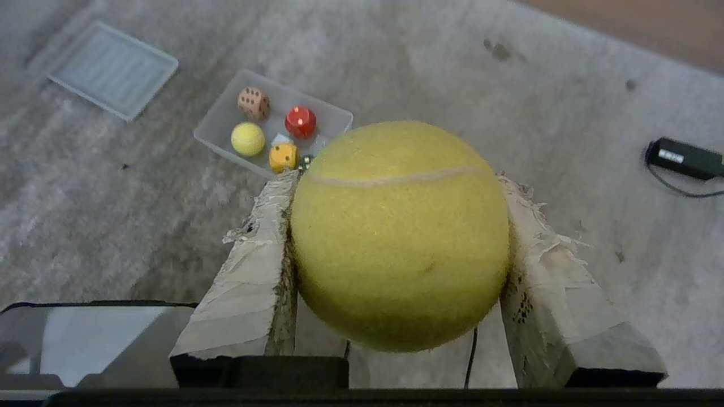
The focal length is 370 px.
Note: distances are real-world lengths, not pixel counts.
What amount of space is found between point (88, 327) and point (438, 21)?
2.888ft

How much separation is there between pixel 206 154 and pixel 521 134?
2.175 ft

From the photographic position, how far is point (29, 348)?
415mm

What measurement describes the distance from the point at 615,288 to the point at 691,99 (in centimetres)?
46.4

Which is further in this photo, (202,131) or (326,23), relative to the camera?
(326,23)

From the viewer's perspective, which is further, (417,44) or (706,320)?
(417,44)

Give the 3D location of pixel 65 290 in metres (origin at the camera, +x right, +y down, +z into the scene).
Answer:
(-0.564, 0.160, 0.689)

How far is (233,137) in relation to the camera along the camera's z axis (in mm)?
715

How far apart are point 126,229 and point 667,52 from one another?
4.048ft

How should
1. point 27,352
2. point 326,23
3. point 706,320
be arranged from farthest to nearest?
point 326,23 → point 706,320 → point 27,352

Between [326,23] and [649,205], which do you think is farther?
[326,23]

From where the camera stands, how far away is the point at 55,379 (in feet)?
1.318

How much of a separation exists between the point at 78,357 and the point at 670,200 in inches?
38.70

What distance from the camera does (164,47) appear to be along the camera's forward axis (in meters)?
0.868

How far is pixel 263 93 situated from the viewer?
2.478 ft

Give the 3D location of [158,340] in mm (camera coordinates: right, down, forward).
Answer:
(-229, 151, 407)

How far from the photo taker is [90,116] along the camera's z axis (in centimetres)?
81.4

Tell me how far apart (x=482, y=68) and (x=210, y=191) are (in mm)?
647

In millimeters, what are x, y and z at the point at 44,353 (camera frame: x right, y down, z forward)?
(-360, 166, 411)

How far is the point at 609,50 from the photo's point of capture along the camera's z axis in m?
0.809

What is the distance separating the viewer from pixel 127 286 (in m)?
0.686

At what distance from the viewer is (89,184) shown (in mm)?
759

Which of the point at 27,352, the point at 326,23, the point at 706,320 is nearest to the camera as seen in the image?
the point at 27,352
